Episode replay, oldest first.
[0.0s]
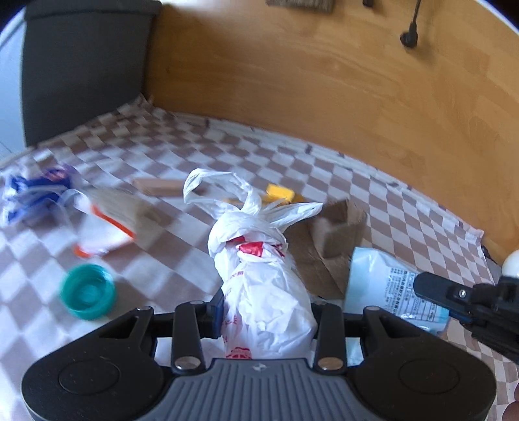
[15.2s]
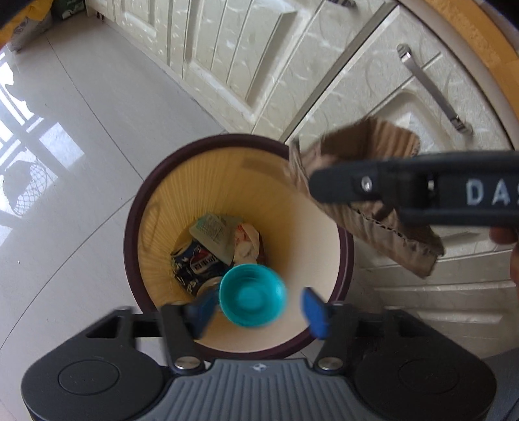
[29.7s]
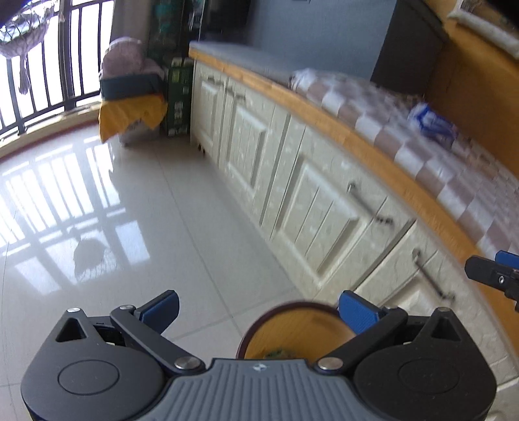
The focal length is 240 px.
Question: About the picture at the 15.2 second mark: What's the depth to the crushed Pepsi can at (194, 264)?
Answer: 43.1 cm

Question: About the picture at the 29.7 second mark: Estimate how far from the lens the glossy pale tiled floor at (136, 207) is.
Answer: 84.3 cm

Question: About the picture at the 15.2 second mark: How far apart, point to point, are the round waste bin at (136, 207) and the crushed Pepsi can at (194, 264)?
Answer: 23.1 cm

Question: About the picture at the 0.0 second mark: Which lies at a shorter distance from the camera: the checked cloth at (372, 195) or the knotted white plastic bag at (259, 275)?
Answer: the knotted white plastic bag

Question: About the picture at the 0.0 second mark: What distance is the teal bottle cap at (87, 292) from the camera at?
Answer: 16.6 cm

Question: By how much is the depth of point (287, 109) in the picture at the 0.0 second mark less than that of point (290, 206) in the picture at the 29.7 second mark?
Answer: 16.1 cm

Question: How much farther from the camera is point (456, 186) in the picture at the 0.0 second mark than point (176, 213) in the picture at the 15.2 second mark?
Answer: 5.2 cm

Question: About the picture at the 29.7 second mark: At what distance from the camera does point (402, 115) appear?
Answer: 39.3 cm

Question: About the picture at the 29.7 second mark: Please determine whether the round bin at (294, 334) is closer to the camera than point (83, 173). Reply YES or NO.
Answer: YES

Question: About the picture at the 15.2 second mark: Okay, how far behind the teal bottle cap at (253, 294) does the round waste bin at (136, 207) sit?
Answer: 6.0 cm

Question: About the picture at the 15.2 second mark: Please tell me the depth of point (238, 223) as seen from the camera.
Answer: 44.7 cm

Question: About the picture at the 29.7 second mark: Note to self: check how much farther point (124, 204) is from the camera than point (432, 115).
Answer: 52.3 cm

